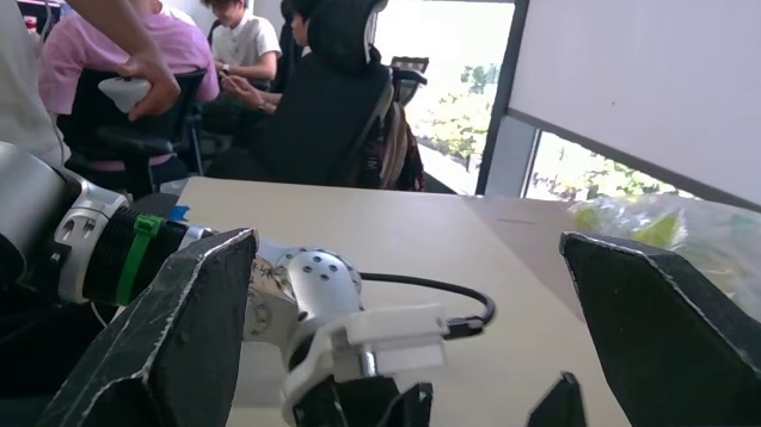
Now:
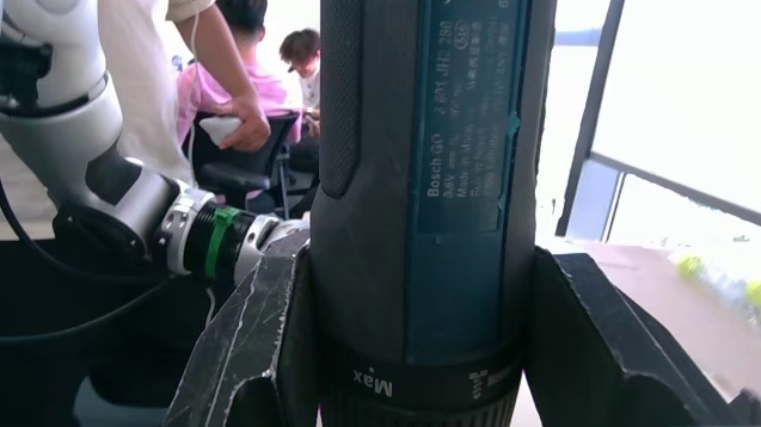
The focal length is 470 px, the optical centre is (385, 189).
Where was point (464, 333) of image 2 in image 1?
moved
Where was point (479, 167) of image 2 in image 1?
moved
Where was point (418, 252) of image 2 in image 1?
moved
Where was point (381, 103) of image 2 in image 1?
moved
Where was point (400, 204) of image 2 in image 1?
moved
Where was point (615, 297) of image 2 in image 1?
on the gripper
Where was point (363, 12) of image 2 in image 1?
moved
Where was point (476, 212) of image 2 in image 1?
moved
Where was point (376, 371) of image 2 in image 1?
moved
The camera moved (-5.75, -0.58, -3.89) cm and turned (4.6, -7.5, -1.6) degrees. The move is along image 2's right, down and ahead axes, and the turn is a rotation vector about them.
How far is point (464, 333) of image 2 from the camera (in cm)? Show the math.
In image 1: it moved, so can't triangulate
Depth by eye ≈ 7.3 cm
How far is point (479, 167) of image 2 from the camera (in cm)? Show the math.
In image 1: it moved, so can't triangulate
Depth by eye ≈ 6.6 cm
